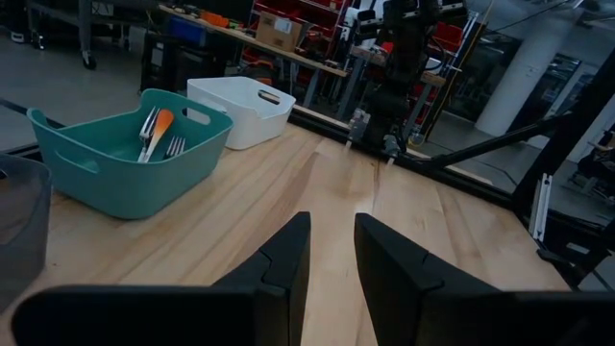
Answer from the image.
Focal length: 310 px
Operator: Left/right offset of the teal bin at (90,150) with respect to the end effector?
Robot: Estimate: 20 centimeters left.
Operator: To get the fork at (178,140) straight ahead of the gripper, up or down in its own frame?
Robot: Shift down.
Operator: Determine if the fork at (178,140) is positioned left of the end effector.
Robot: Yes
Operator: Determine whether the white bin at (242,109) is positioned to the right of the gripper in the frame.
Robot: No
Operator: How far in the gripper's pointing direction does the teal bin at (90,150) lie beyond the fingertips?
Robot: The teal bin at (90,150) is 17 centimeters ahead.
